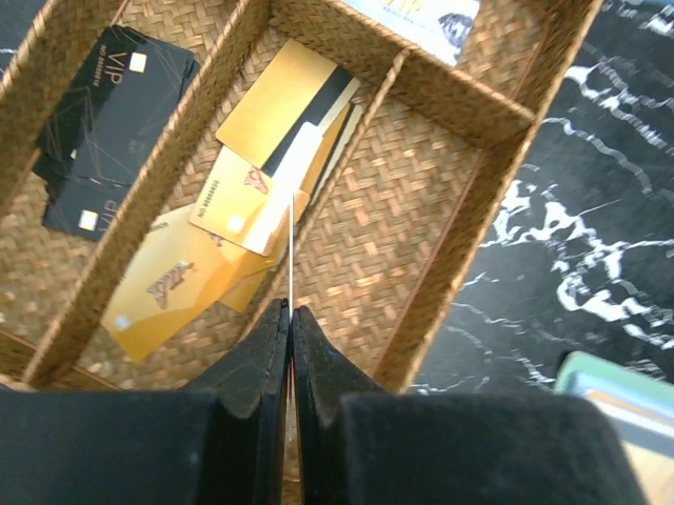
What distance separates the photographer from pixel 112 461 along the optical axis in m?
0.029

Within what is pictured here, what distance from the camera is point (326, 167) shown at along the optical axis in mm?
290

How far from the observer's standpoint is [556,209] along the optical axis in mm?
320

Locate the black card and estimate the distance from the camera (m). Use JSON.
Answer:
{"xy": [119, 100], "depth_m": 0.262}

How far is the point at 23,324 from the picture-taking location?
0.260 m

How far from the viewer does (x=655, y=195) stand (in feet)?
1.088

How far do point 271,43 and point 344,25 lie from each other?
60 mm

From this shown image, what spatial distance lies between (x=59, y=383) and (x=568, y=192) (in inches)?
13.47

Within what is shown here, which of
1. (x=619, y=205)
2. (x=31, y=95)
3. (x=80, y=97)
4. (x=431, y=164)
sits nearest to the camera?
(x=31, y=95)

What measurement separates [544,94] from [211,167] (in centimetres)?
19.5

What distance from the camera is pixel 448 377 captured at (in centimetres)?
30.6

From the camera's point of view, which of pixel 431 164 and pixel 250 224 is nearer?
pixel 250 224

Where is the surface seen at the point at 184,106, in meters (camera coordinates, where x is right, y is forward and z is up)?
(-0.076, 0.222, 0.073)

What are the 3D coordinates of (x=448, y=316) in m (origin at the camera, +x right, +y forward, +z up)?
(0.072, 0.306, -0.042)

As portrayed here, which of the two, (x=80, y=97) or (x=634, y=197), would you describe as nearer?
(x=80, y=97)

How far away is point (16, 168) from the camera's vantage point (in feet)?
0.835

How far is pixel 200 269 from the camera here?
0.899 ft

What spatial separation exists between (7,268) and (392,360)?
0.787 ft
